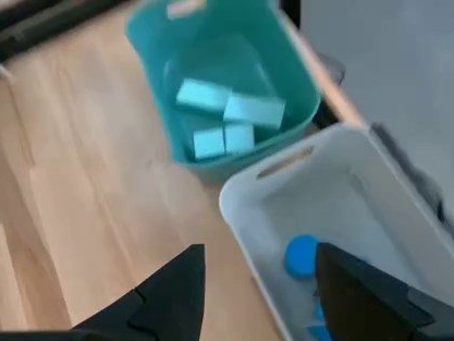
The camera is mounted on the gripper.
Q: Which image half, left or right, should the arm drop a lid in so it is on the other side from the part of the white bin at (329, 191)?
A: left
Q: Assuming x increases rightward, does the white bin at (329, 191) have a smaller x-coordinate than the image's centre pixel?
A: no
